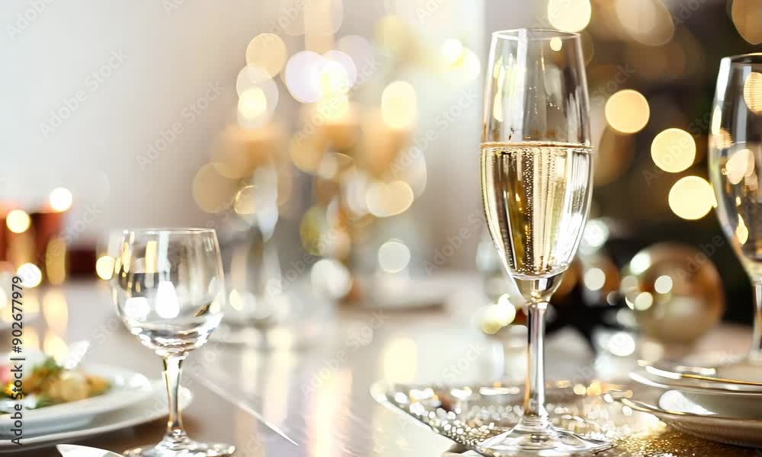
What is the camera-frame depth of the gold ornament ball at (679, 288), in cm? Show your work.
Edges: (621, 290), (723, 290)
True size parallel to the image plane ≈ 7.9 cm
Size in the image = 723 − 621 = 102 px
Focal length ≈ 1820 px
Depth = focal length × true size / size in the image = 1820 × 7.9 / 102 = 141.0 cm
